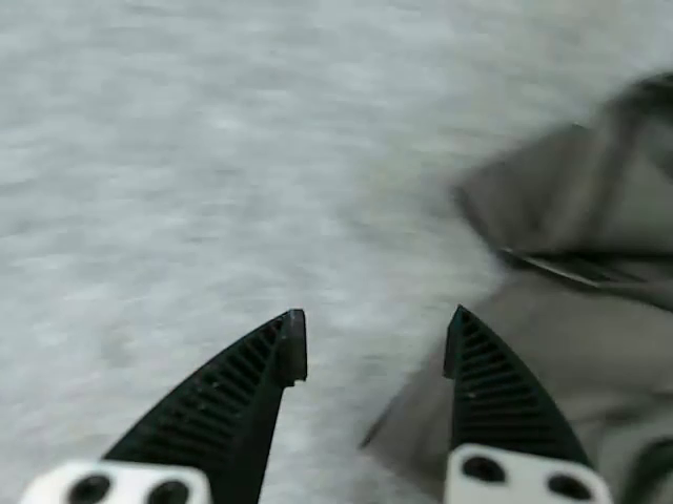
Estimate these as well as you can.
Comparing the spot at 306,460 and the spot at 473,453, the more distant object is the spot at 306,460.
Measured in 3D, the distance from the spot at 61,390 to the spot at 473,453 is 7 inches.
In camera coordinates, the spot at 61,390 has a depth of 8 inches.
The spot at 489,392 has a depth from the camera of 4 inches.
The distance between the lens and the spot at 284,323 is 5 inches.
